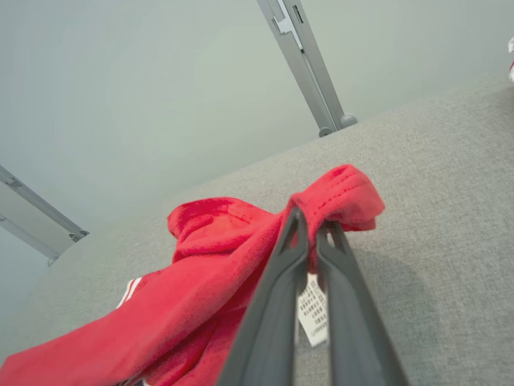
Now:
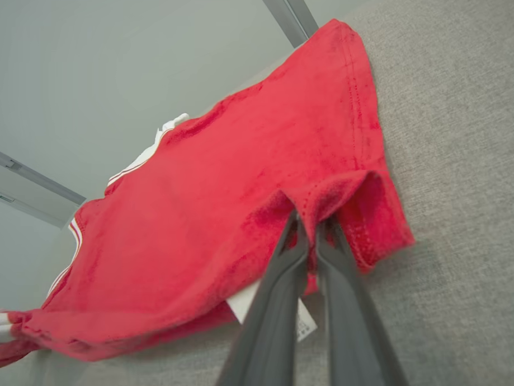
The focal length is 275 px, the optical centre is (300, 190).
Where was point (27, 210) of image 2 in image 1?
[16, 232]
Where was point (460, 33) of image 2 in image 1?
[508, 195]
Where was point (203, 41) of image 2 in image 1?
[236, 109]
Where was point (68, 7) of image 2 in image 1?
[117, 58]
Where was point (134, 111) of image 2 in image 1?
[153, 157]
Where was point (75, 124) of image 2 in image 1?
[91, 159]
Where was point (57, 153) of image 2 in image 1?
[63, 181]
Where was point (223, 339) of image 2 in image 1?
out of view
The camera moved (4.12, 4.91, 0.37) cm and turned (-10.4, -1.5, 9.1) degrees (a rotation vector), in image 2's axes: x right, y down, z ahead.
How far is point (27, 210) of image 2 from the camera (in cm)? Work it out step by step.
In image 1: (16, 232)
Lens distortion: too large to triangulate
Depth by eye ≈ 84.2 cm
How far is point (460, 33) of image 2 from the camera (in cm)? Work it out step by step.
In image 1: (508, 195)
Lens distortion: small
With the camera's turn undone = (508, 195) rotated by (10.4, 1.5, -9.1) degrees = (519, 109)
Disparity in y = 109 − 33 = 76 px
Pixels from centre = 109 − 190 = -81 px
Depth = (focal length × move down − pixels from centre × move ahead) / disparity = (275 × 4.91 − (-81) × 0.37) / 76 = (1350.25 − (-29.97)) / 76 = 1380.22 / 76 = 18.2 cm
